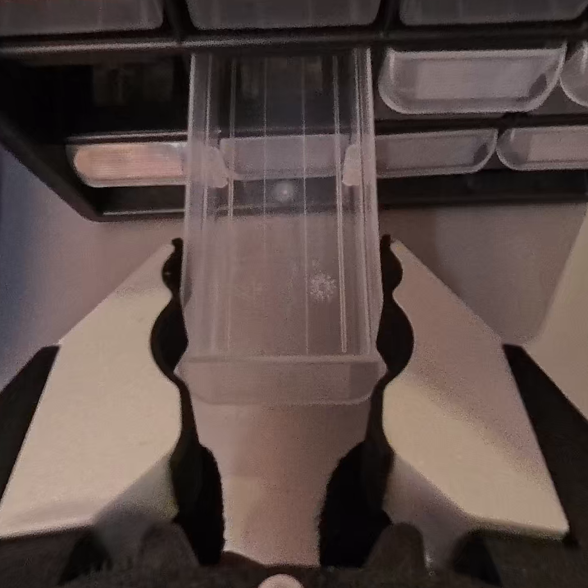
A straight line from the surface at column 178, row 132 to the surface at column 113, row 285 would be 92 mm long.
The surface at column 345, row 342 has a depth from the camera of 139 mm.
Checking the surface at column 48, row 417 against the surface at column 546, row 74, the one with less depth is the surface at column 48, row 417.
From the lens, the surface at column 510, row 352 is about 91 mm away.
